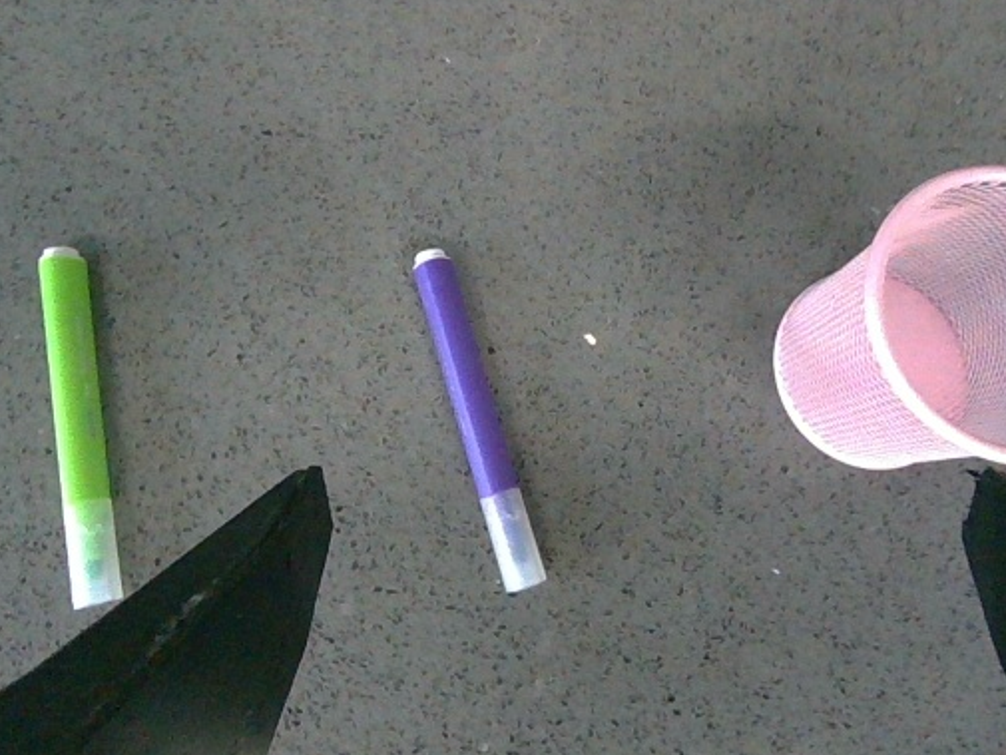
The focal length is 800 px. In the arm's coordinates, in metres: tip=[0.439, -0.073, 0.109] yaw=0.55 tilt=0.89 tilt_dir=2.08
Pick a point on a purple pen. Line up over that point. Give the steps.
Purple pen: at (514, 542)
Going straight down, the gripper lands at: (551, 589)
Offset right in the image ~ -0.014 m
Offset up in the image ~ 0.016 m
Image right, in the arm's axes = (cos(yaw), sin(yaw)) = (cos(0.55), sin(0.55)) = (0.853, 0.523)
Image up, in the arm's axes = (-sin(yaw), cos(yaw)) = (-0.523, 0.853)
Move = offset right * image right + offset up * image up = -0.014 * (0.853, 0.523) + 0.016 * (-0.523, 0.853) = (-0.020, 0.006) m
Target = tip + move = (0.439, -0.073) + (-0.020, 0.006) = (0.419, -0.067) m
Distance to move = sqrt((-0.020)**2 + 0.006**2) = 0.021 m
Lined up before the move (within 0.02 m)? 0.021 >= 0.02, so no
